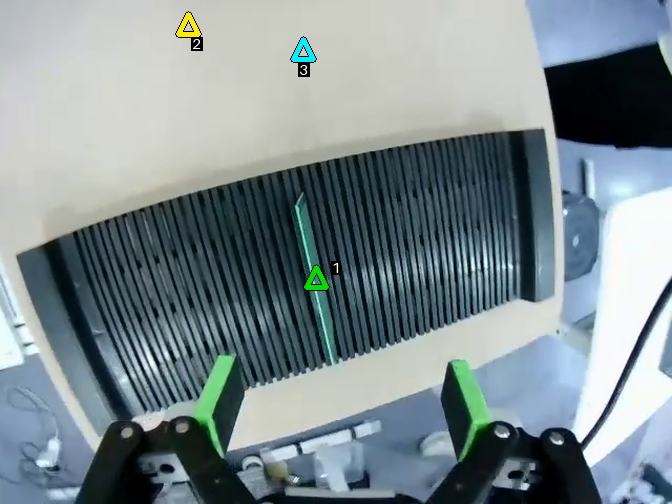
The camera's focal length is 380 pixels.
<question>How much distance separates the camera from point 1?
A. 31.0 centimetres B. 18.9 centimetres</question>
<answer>A</answer>
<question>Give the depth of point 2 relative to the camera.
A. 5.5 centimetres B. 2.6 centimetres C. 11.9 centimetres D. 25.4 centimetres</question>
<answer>D</answer>
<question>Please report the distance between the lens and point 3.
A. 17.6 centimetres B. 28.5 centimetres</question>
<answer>B</answer>
